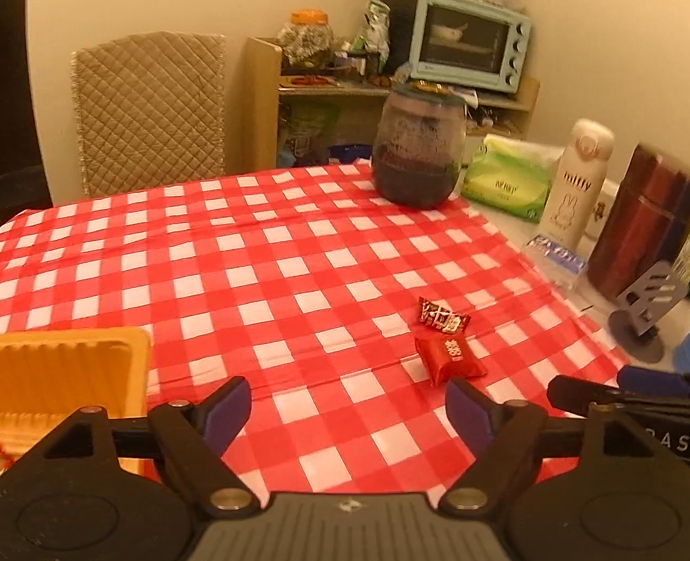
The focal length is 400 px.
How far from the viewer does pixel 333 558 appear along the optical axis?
0.047 metres

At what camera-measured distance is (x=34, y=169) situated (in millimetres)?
2243

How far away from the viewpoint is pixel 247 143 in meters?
1.230

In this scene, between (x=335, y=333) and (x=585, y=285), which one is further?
(x=585, y=285)

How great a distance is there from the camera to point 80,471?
5.9cm

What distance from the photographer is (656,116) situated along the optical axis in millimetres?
772

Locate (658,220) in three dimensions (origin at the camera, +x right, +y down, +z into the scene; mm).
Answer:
(373, -73, 367)

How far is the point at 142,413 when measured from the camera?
0.645 feet

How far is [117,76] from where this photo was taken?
2.750 feet

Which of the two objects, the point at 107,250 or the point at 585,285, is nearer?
the point at 107,250

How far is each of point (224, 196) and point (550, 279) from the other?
0.442 m

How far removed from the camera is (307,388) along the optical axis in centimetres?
30.2

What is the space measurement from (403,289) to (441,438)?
17.3 centimetres

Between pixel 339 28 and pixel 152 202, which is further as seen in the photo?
pixel 339 28

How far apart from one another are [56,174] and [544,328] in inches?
57.37

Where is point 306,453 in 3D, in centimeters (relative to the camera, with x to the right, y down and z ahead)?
(-2.7, 11.9, 25.8)

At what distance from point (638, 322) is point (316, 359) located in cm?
34.4
